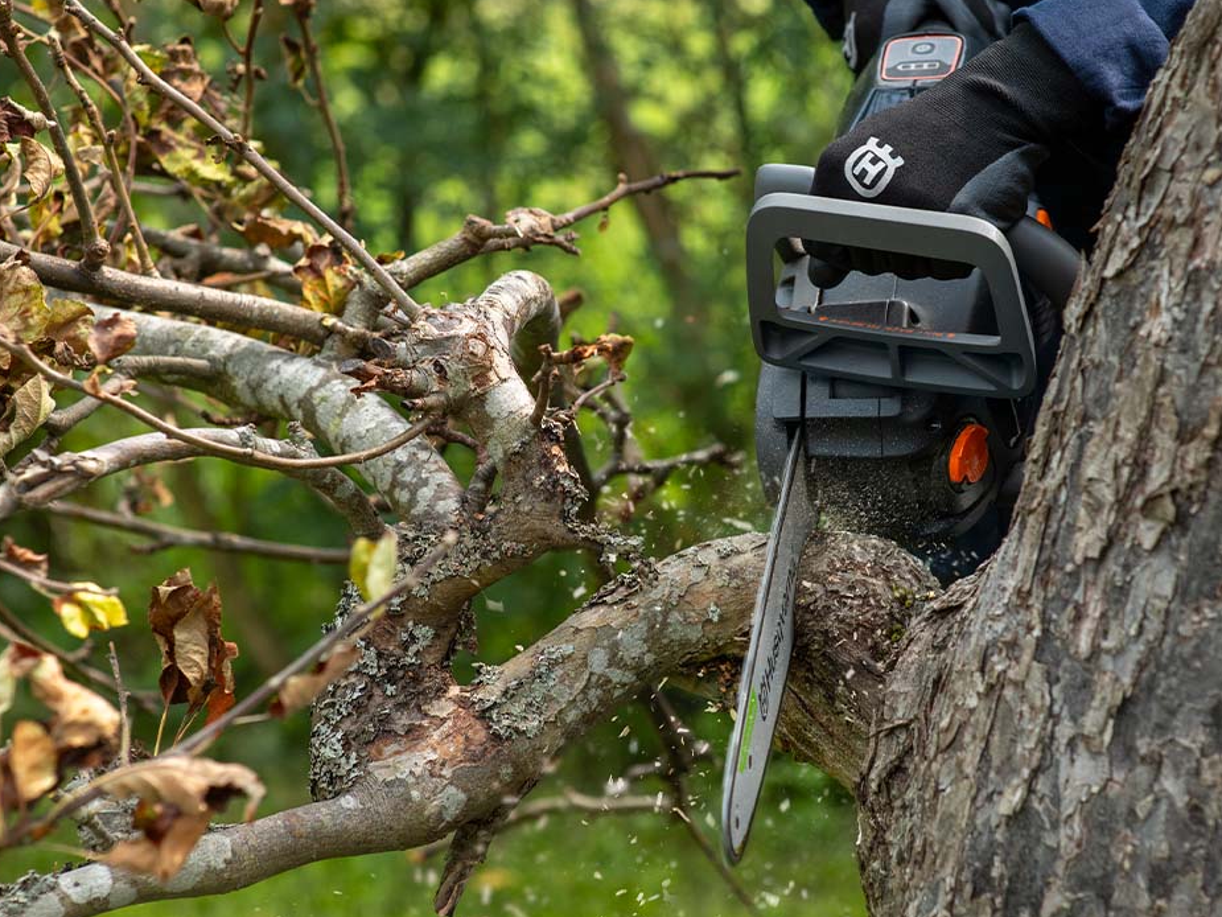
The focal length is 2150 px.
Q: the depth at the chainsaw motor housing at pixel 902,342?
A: 110.8 centimetres
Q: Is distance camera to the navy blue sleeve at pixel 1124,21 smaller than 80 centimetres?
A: Nope
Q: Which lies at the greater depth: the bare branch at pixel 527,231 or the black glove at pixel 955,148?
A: The bare branch
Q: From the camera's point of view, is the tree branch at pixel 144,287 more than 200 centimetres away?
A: Nope
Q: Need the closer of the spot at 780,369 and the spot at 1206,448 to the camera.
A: The spot at 1206,448
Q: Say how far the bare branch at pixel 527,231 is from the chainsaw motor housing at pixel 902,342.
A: 27.2 centimetres
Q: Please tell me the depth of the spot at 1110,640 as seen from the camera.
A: 90.5 centimetres
